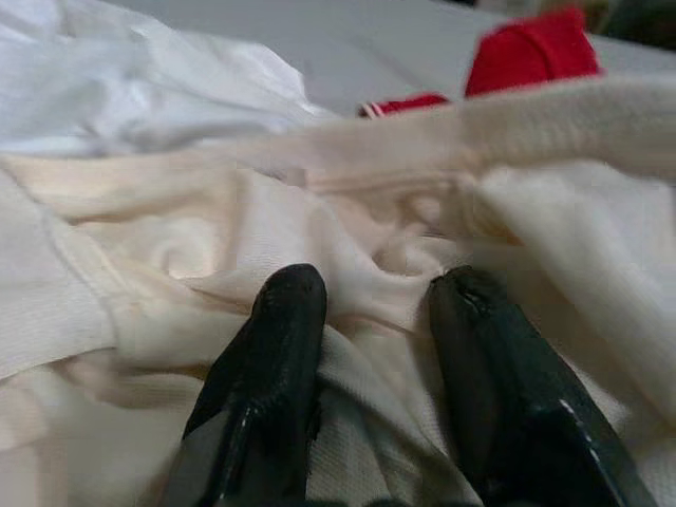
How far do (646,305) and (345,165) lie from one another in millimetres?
86

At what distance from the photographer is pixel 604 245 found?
0.261ft

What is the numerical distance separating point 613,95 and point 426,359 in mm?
71

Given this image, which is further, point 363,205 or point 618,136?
point 363,205

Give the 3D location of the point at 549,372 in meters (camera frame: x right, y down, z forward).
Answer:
(0.031, 0.018, 0.063)

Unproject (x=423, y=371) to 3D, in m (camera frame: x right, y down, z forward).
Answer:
(0.017, 0.025, 0.089)

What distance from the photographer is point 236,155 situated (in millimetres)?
142

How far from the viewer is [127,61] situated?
0.663 feet

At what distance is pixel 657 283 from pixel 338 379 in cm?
5.9

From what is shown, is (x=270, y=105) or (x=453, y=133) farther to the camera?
(x=270, y=105)

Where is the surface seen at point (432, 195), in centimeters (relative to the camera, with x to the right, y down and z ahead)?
(2.5, -1.6, 11.9)

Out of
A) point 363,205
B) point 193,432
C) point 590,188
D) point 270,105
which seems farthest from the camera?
point 270,105

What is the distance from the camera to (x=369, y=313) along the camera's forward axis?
0.327ft

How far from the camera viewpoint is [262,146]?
0.463 feet

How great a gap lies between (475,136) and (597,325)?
5.6 centimetres

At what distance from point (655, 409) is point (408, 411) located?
4.1cm

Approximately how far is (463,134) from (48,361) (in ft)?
0.363

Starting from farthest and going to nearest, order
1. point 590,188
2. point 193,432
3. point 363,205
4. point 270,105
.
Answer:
1. point 270,105
2. point 363,205
3. point 590,188
4. point 193,432

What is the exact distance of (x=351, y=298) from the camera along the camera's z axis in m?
0.101

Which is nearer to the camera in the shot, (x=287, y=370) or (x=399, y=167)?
(x=287, y=370)

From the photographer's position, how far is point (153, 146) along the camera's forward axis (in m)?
0.165

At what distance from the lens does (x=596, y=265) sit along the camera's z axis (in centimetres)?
7.8

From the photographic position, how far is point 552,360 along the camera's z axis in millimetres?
65
